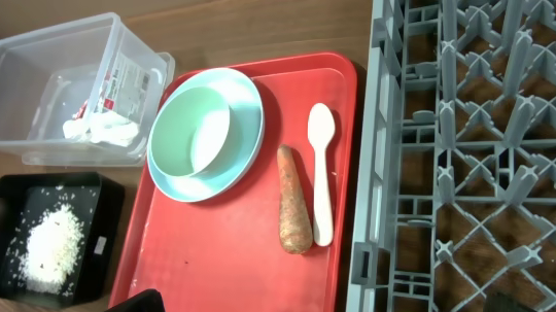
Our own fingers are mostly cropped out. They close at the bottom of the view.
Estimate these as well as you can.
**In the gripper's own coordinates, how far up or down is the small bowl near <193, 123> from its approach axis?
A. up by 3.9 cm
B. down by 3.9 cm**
B

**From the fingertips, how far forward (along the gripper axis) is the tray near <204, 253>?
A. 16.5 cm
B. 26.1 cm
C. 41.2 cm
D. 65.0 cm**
B

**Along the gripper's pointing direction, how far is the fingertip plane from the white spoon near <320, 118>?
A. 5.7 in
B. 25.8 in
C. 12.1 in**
C

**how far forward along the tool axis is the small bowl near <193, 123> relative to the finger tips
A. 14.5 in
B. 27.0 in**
A

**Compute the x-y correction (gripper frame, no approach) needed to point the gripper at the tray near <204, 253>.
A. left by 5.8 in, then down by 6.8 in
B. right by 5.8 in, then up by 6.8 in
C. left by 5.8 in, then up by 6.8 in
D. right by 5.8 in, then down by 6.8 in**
A

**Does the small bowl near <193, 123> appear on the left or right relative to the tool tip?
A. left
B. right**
A

